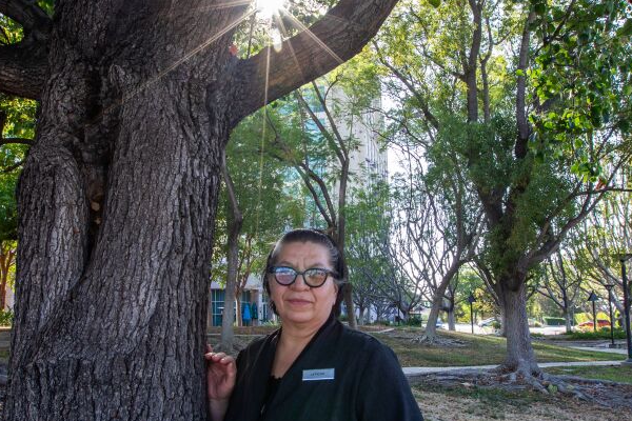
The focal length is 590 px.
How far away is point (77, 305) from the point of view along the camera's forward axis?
2192 millimetres

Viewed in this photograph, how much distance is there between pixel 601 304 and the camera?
198ft

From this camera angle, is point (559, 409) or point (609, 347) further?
point (609, 347)

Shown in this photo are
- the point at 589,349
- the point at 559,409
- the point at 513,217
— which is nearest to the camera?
the point at 559,409

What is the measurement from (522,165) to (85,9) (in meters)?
12.5

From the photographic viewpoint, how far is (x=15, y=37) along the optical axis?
278 inches

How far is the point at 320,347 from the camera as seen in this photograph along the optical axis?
2080 mm

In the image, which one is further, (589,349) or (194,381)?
(589,349)

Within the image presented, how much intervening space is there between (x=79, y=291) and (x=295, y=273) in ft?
2.69

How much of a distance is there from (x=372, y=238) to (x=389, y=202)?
128 inches

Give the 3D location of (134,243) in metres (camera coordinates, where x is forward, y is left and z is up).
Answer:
(2.26, 0.70, -0.13)

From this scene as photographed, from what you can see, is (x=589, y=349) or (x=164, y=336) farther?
(x=589, y=349)

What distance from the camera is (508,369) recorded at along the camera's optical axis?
14.7 m

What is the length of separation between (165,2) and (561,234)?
13349mm

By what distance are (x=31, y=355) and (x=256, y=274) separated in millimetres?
41441

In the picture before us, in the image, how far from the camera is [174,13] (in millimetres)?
2594

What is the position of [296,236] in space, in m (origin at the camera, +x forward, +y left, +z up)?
(2.37, 0.08, -0.10)

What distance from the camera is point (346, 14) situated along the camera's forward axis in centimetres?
299

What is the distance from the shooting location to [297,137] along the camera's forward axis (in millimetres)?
20456

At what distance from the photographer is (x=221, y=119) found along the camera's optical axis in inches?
103

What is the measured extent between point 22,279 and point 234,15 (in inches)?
57.0

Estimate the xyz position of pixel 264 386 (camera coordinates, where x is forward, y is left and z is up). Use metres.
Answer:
(2.16, 0.19, -0.65)

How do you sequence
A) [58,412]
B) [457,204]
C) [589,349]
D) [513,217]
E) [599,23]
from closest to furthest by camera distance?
[58,412] < [599,23] < [513,217] < [457,204] < [589,349]
